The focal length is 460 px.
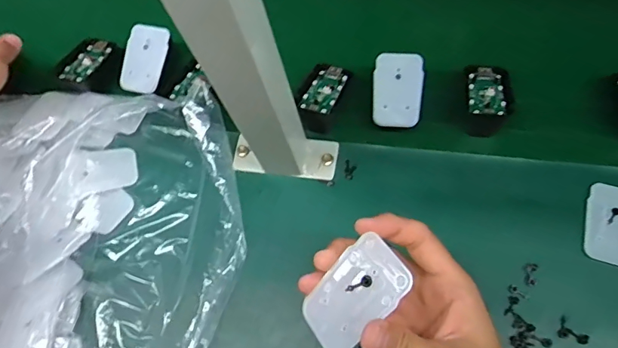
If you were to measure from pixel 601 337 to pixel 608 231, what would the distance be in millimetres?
90

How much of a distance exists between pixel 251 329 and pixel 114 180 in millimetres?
199

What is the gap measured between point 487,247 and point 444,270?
0.475 ft

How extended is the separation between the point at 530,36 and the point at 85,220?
524 mm

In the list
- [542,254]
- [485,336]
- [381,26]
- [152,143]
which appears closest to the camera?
[485,336]

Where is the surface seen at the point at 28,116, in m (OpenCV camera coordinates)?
(-0.278, -0.057, 0.474)

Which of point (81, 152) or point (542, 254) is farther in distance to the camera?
point (81, 152)

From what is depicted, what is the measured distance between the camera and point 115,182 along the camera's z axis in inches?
18.15

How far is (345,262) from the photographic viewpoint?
0.914 ft

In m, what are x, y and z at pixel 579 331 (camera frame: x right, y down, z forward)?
(0.221, 0.128, 0.370)

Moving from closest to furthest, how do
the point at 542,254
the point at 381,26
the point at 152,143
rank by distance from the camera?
the point at 542,254
the point at 152,143
the point at 381,26

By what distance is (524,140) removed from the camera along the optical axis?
0.44 m

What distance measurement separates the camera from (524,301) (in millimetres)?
383

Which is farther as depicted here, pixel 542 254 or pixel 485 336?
pixel 542 254

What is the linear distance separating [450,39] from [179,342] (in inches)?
19.69

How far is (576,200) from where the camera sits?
1.313 ft

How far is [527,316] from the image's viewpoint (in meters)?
0.37

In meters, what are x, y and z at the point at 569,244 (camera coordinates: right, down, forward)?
(0.223, 0.061, 0.388)

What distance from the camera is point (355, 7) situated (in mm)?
705

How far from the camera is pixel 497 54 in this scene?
57.6 cm

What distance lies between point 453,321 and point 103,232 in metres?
0.33

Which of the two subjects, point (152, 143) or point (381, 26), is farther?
point (381, 26)

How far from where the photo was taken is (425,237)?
0.932 feet
